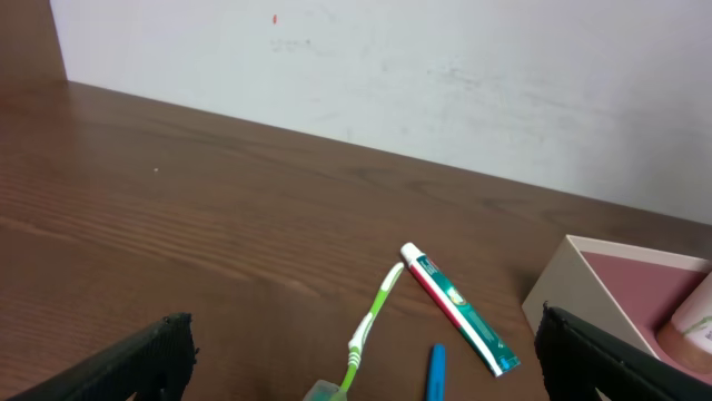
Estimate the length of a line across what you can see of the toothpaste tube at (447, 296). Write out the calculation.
Actual size ~ 14.4 cm
Edges: (404, 245), (508, 370)
Size in the image = sqrt((508 - 404)**2 + (370 - 245)**2) = 163 px
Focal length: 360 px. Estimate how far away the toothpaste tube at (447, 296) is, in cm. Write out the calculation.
Depth = focal length * actual size / size in the image = 360 * 14.4 / 163 = 31.8 cm
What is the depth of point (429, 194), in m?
0.521
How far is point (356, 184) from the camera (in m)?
0.506
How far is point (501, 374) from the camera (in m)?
0.286
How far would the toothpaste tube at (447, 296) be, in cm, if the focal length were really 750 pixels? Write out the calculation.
Depth = focal length * actual size / size in the image = 750 * 14.4 / 163 = 66.3 cm
